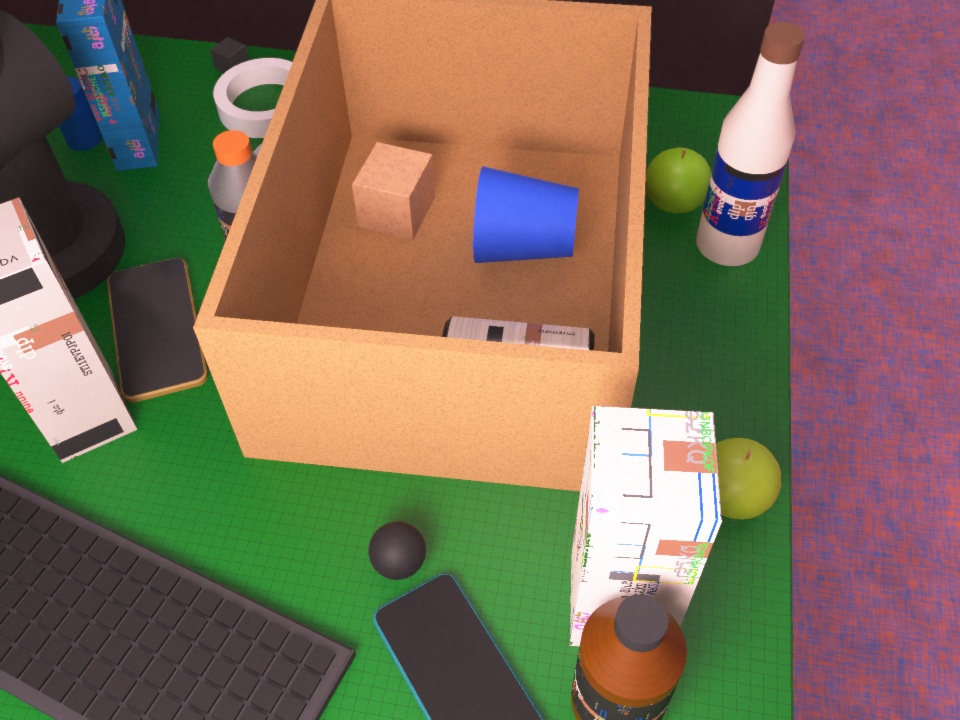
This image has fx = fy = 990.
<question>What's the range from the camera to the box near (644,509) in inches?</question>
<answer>I'd say 21.7 inches.</answer>
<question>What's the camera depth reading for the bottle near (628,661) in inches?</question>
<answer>22.9 inches, roughly.</answer>
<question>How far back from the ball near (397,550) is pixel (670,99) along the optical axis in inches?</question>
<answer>Pixel (670,99) sits 14.0 inches further back.</answer>
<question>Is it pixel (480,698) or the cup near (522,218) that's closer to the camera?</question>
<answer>Pixel (480,698) is closer to the camera.</answer>
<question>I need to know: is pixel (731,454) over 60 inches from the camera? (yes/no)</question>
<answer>No</answer>
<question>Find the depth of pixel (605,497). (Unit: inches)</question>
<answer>I'd say 21.9 inches.</answer>
